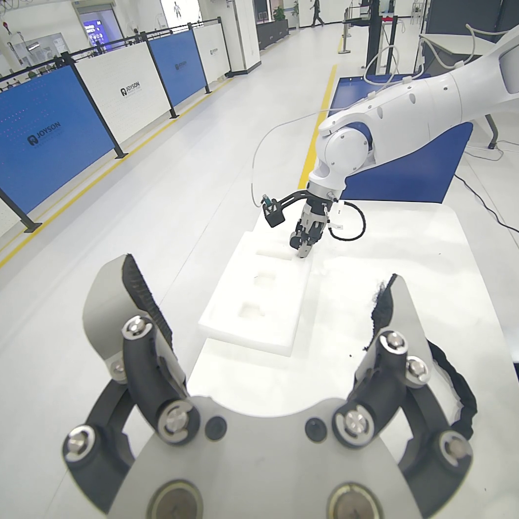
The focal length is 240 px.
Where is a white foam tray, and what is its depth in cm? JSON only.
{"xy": [253, 308], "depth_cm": 52.5}
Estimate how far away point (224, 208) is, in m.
1.916
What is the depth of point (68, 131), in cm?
238.5
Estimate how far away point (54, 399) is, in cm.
108.7
